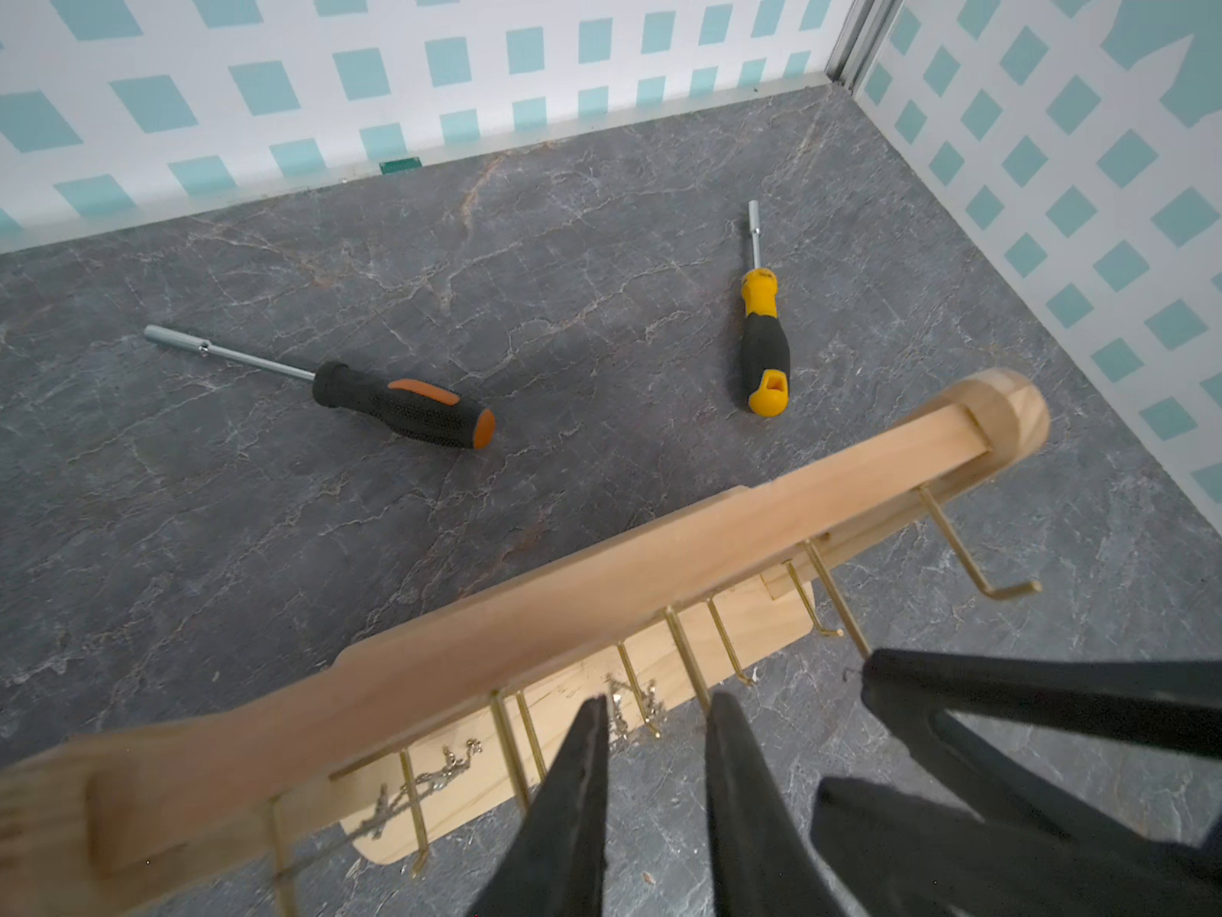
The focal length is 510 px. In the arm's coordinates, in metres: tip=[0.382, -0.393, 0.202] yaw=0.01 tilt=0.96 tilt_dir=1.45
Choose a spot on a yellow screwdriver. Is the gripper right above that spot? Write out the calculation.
Yellow screwdriver: at (764, 341)
Where the gripper would land: (592, 732)
Offset right in the image ≈ 0.103 m
Offset up in the image ≈ 0.220 m
Image right, in the arm's axes = (cos(yaw), sin(yaw)) = (cos(0.01), sin(0.01)) = (1.000, 0.010)
Image up, in the arm's axes = (-sin(yaw), cos(yaw)) = (-0.010, 1.000)
Move = offset right × image right + offset up × image up = 0.103 × (1.000, 0.010) + 0.220 × (-0.010, 1.000) = (0.101, 0.221) m
Target = tip + move = (0.382, -0.393) + (0.101, 0.221) = (0.483, -0.172) m
Distance to move = √(0.101² + 0.221²) = 0.243 m
Lined up (within 0.02 m)? 0.243 ≥ 0.02, so no
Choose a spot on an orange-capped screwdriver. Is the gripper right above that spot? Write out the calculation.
Orange-capped screwdriver: at (399, 406)
Where the gripper would land: (592, 732)
Offset right in the image ≈ -0.114 m
Offset up in the image ≈ 0.147 m
Image right, in the arm's axes = (cos(yaw), sin(yaw)) = (cos(0.01), sin(0.01)) = (1.000, 0.010)
Image up, in the arm's axes = (-sin(yaw), cos(yaw)) = (-0.010, 1.000)
Move = offset right × image right + offset up × image up = -0.114 × (1.000, 0.010) + 0.147 × (-0.010, 1.000) = (-0.115, 0.146) m
Target = tip + move = (0.382, -0.393) + (-0.115, 0.146) = (0.267, -0.247) m
Distance to move = √((-0.115)² + 0.146²) = 0.186 m
Lined up (within 0.02 m)? 0.186 ≥ 0.02, so no
